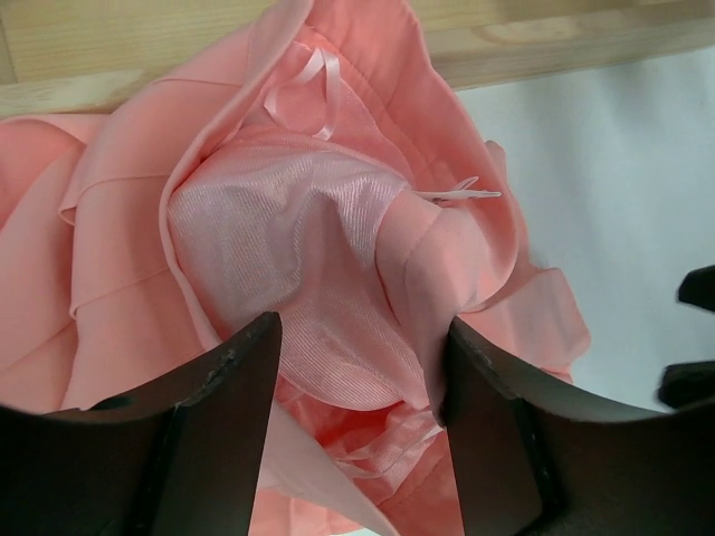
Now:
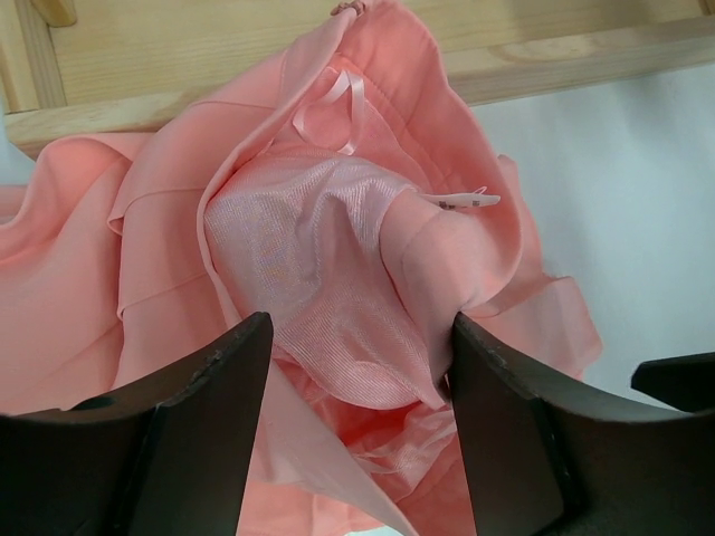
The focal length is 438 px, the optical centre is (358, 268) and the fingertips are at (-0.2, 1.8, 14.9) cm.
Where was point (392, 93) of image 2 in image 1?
[370, 74]
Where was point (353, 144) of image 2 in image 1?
[329, 128]
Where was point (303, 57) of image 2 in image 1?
[270, 30]
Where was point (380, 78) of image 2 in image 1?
[357, 57]
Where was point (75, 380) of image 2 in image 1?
[23, 384]
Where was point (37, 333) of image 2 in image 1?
out of view
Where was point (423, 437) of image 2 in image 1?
[406, 437]
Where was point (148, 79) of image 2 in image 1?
[107, 58]
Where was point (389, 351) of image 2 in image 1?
[372, 353]
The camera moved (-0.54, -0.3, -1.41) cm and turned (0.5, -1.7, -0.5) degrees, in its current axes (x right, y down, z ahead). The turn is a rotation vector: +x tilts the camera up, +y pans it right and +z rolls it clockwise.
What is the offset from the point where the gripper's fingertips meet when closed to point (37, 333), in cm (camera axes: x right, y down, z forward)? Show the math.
Match in image 1: out of view, so can't triangulate
Depth ~ 21.6 cm
Right of the camera = (x - centre x) * depth / focal length = (37 - 358) * 21.6 / 438 = -15.8 cm
Down from the camera = (y - centre y) * depth / focal length = (333 - 268) * 21.6 / 438 = 3.2 cm
Offset = (right, down, depth) - fingertips = (-15.8, 3.2, 21.6) - (-0.2, 1.8, 14.9) = (-15.6, 1.4, 6.7) cm
Between the fingers? no
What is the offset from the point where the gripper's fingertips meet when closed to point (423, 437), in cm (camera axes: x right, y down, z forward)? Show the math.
Match in image 1: (406, 437)
Lens distortion: small
Corrected for the turn = (406, 437) rotated by (-0.5, 1.7, 0.5) degrees = (418, 443)
Shift in y = 443 - 437 = 6 px, too small to triangulate
Depth ~ 21.5 cm
Right of the camera ~ 3.3 cm
Down from the camera ~ 8.4 cm
Offset = (right, down, depth) - fingertips = (3.3, 8.4, 21.5) - (-0.2, 1.8, 14.9) = (3.5, 6.6, 6.6) cm
Between the fingers? no
